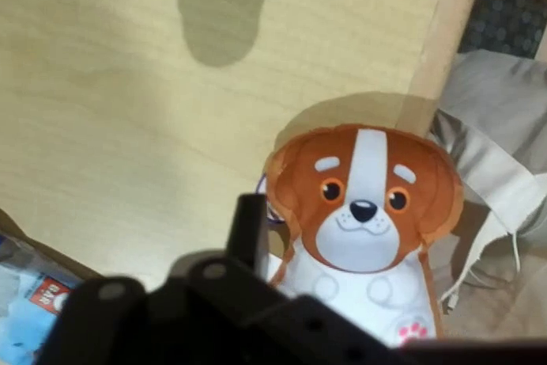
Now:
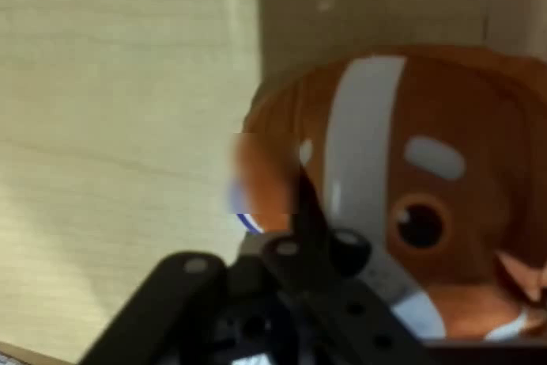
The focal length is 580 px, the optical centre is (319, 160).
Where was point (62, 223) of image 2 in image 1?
[135, 175]
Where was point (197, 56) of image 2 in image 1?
[256, 102]
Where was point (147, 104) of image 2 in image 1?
[219, 120]
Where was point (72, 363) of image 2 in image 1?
[97, 272]
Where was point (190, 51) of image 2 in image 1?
[253, 99]
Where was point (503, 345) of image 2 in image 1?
on the gripper
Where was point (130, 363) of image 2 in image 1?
on the gripper
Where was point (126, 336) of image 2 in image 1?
on the gripper
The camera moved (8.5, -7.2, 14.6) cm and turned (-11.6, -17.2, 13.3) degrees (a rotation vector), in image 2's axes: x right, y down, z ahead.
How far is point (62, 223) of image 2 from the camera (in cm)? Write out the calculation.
Same point in image 1: (135, 175)
Lens distortion: small
Corrected for the turn = (135, 175) rotated by (11.6, 17.2, -13.3) degrees = (308, 80)
Disparity in x = 308 - 62 = 246 px
Pixels from centre = 308 - 319 = -11 px
Depth = (focal length × move right - pixels from centre × move ahead) / disparity = (580 × 8.5 - (-11) × 14.6) / 246 = (4930 - (-160.6)) / 246 = 5090.6 / 246 = 20.7 cm
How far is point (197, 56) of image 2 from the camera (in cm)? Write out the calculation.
Same point in image 1: (256, 102)
Lens distortion: small
Corrected for the turn = (256, 102) rotated by (11.6, 17.2, -13.3) degrees = (405, -25)
Disparity in x = 405 - 197 = 208 px
Pixels from centre = 405 - 319 = 86 px
Depth = (focal length × move right - pixels from centre × move ahead) / disparity = (580 × 8.5 - 86 × 14.6) / 208 = (4930 - 1255.6) / 208 = 3674.4 / 208 = 17.7 cm
